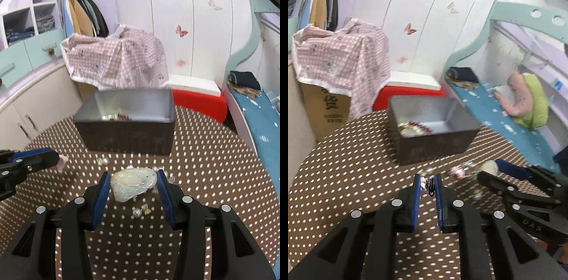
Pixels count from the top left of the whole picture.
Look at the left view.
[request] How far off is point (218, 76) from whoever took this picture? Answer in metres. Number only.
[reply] 1.141
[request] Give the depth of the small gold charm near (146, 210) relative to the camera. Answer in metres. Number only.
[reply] 0.146
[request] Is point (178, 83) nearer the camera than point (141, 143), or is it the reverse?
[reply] point (141, 143)
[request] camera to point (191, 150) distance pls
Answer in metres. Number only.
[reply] 0.205
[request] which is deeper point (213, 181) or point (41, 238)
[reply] point (213, 181)
